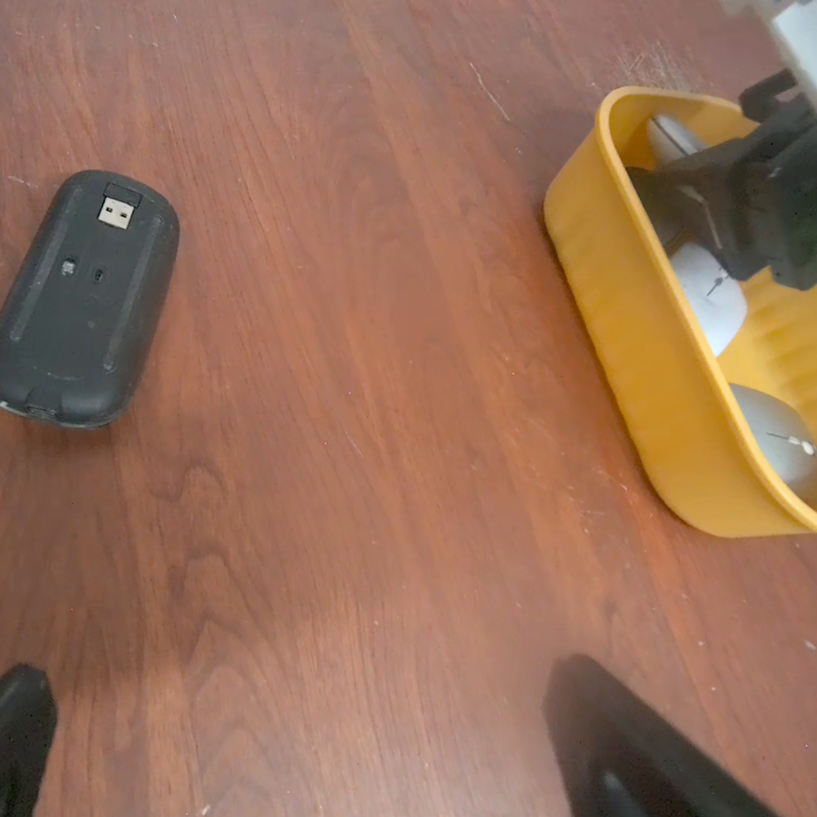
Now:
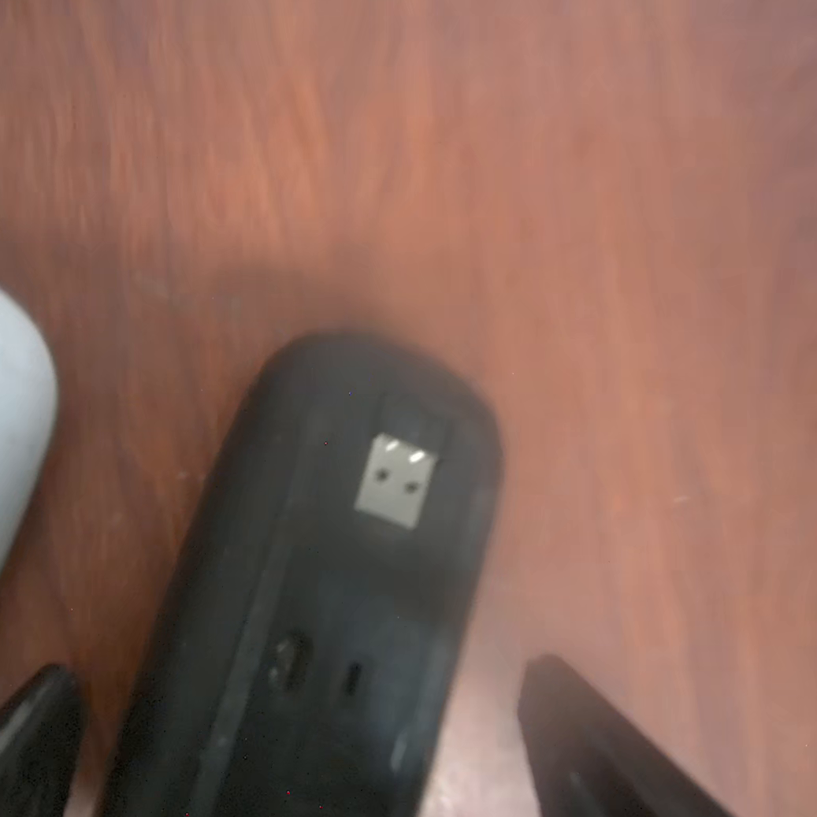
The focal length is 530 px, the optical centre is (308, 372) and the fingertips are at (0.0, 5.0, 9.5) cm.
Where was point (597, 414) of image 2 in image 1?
[248, 231]
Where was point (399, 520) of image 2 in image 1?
[118, 225]
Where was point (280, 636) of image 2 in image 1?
[64, 257]
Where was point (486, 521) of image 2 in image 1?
[161, 230]
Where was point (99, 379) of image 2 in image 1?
out of view
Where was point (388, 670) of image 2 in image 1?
[115, 274]
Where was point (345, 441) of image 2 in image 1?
[92, 197]
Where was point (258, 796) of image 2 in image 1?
[55, 304]
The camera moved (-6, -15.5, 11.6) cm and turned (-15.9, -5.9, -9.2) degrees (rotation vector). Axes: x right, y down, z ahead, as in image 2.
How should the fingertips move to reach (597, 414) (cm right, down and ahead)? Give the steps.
In image 1: (248, 231)
Lens distortion: small
With the camera's turn undone = (248, 231) rotated by (15.9, 5.9, 9.2) degrees = (338, 53)
Shift in y = 53 - 414 = -361 px
Pixels from centre = 53 - 372 = -319 px
Depth = (focal length * move down - pixels from centre * move ahead) / shift = (530 * (-15.5) - (-319) * 11.6) / (-361) = (-8215 - (-3700.4)) / (-361) = -4514.6 / (-361) = 12.5 cm
Right of the camera = (x - centre x) * depth / focal length = (597 - 308) * 12.5 / 530 = 6.8 cm
Down from the camera = (y - centre y) * depth / focal length = (414 - 372) * 12.5 / 530 = 1.0 cm
From the fingertips = (right, down, depth) - fingertips = (6.8, 1.0, 12.5) - (0.0, 5.0, 9.5) = (6.8, -4.0, 3.0) cm
Between the fingers? no
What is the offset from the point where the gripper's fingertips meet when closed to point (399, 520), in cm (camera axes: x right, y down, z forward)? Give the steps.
In image 1: (118, 225)
Lens distortion: small
With the camera's turn undone = (118, 225) rotated by (15.9, 5.9, 9.2) degrees = (197, 28)
Shift in y = 28 - 520 = -492 px
Pixels from centre = 28 - 372 = -344 px
Depth = (focal length * move down - pixels from centre * move ahead) / shift = (530 * (-15.5) - (-344) * 11.6) / (-492) = (-8215 - (-3990.4)) / (-492) = -4224.6 / (-492) = 8.6 cm
Right of the camera: about 1.5 cm
Down from the camera: about 2.2 cm
From the fingertips = (right, down, depth) - fingertips = (1.5, 2.2, 8.6) - (0.0, 5.0, 9.5) = (1.5, -2.8, -0.9) cm
Between the fingers? no
